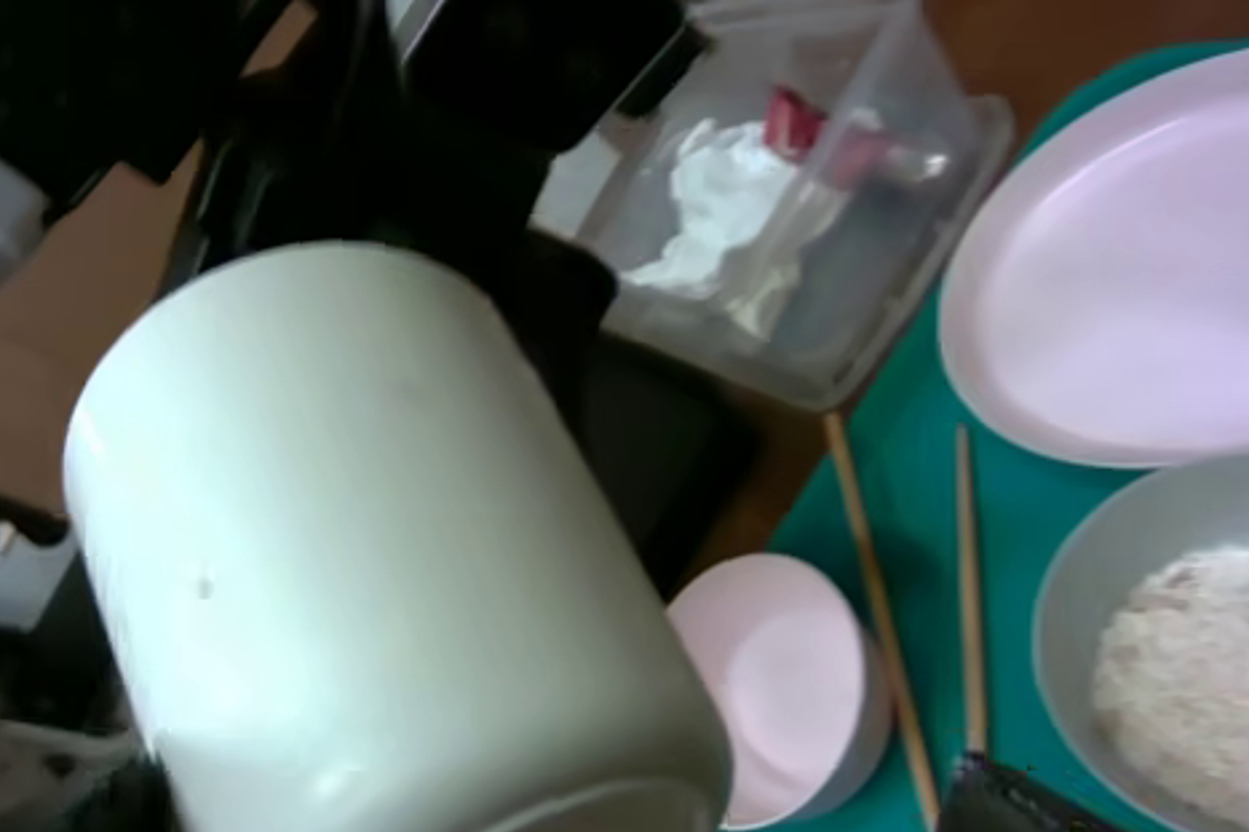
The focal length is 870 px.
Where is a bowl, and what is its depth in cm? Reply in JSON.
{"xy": [774, 638], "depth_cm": 41.2}
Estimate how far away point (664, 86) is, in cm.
17.5
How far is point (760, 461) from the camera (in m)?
0.48
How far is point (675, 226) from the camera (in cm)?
62.9
